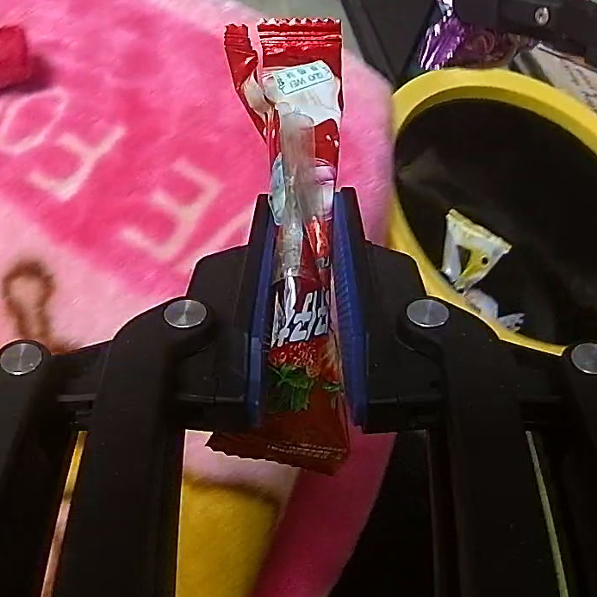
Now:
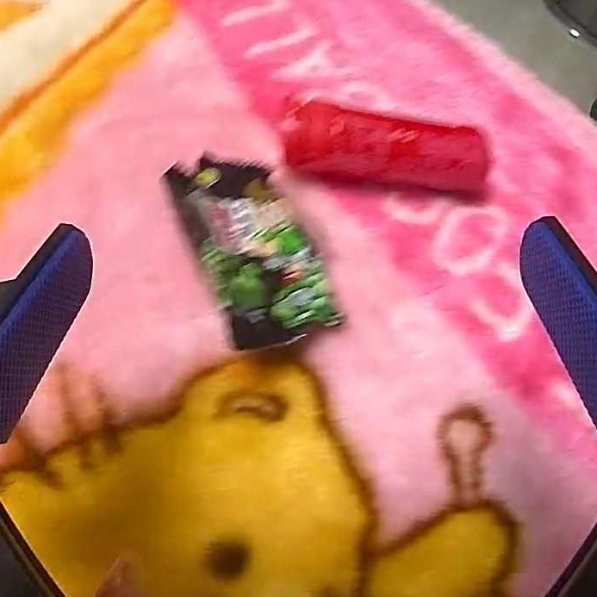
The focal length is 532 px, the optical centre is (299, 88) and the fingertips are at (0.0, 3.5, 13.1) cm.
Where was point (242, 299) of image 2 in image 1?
out of view
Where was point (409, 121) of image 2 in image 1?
out of view
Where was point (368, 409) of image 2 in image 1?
out of view
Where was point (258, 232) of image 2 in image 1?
out of view
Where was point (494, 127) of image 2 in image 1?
[67, 19]
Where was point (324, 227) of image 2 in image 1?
out of view
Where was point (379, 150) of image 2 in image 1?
out of view
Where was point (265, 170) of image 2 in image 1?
out of view
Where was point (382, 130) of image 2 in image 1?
out of view
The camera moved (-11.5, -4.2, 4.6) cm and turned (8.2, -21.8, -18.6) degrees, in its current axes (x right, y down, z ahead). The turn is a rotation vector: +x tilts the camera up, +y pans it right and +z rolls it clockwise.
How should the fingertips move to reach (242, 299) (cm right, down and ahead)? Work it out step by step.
In image 1: out of view, so can't triangulate
Estimated depth ≈ 15.6 cm
Right of the camera ≈ -1.8 cm
Down from the camera ≈ 6.6 cm
Offset = (right, down, depth) - fingertips = (-1.8, 6.6, 15.6) - (0.0, 3.5, 13.1) = (-1.8, 3.1, 2.5) cm
Is that point where the fingertips would close? no
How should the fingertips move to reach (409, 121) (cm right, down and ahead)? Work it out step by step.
In image 1: out of view, so can't triangulate
Estimated depth ≈ 22.4 cm
Right of the camera = (x - centre x) × depth / focal length = (409 - 299) × 22.4 / 532 = 4.6 cm
Down from the camera = (y - centre y) × depth / focal length = (121 - 88) × 22.4 / 532 = 1.4 cm
Offset = (right, down, depth) - fingertips = (4.6, 1.4, 22.4) - (0.0, 3.5, 13.1) = (4.6, -2.1, 9.3) cm
Is that point where the fingertips would close? no
